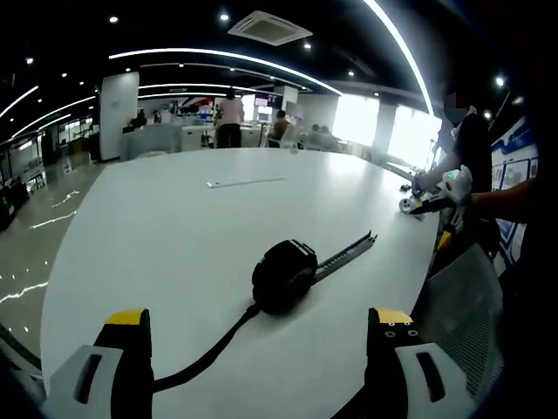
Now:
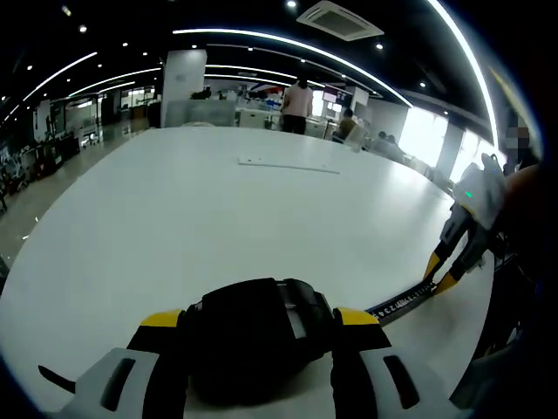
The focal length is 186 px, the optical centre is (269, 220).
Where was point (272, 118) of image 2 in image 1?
[207, 131]
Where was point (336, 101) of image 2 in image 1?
[267, 105]
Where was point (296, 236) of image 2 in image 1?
[274, 230]
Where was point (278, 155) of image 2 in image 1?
[235, 174]
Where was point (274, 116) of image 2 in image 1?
[209, 130]
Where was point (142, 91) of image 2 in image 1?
[78, 122]
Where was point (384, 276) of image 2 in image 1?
[335, 241]
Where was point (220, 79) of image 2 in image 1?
[152, 99]
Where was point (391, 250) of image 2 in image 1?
[337, 226]
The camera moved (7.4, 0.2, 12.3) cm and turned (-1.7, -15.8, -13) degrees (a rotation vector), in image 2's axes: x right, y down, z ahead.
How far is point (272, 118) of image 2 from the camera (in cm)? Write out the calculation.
In image 1: (207, 131)
Lens distortion: too large to triangulate
Estimated depth ≈ 289.9 cm
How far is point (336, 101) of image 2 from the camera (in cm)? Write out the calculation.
In image 1: (267, 105)
Lens distortion: too large to triangulate
Estimated depth ≈ 304.4 cm
